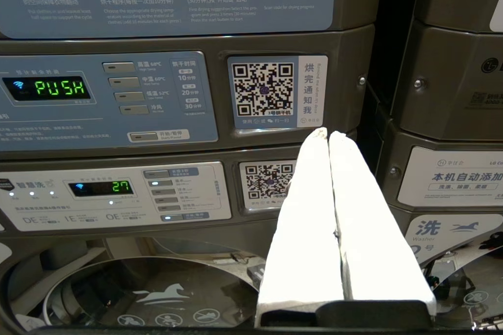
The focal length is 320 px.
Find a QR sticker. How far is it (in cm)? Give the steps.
Position in the image: (262, 79)
Opposite edges: (234, 90), (293, 88)
Size in the image = sqrt((293 - 234)**2 + (90 - 88)**2) = 59 px
Real size ~ 6.2 cm
Depth = focal length * real size / size in the image = 320 * 6.2 / 59 = 33.6 cm
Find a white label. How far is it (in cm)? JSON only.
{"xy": [453, 177], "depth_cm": 44.0}
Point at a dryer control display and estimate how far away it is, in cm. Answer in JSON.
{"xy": [108, 197], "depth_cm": 40.6}
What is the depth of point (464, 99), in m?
0.36
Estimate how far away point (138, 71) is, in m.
0.30
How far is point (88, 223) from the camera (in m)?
0.44
